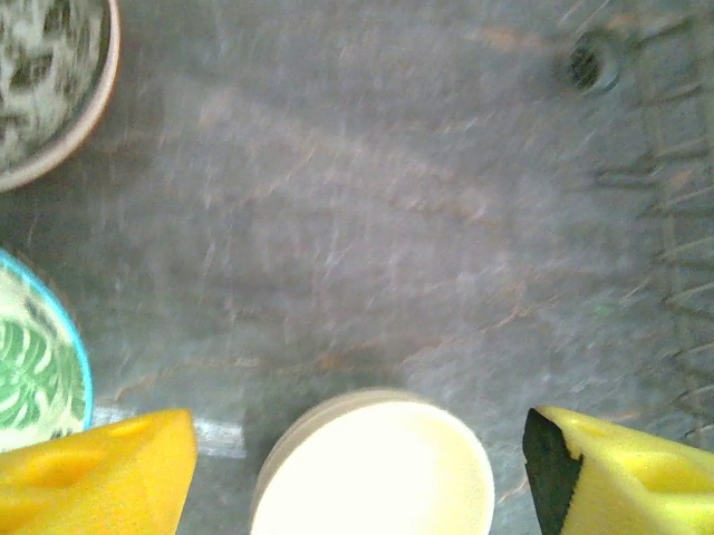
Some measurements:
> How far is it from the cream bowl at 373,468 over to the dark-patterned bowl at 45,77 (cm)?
24.4 centimeters
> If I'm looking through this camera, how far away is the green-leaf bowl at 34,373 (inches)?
6.9 inches
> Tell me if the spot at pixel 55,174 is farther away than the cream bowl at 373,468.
no
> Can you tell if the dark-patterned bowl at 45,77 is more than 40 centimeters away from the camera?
no
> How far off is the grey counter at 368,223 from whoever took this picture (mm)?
242 millimeters
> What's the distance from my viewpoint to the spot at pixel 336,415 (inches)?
7.3 inches
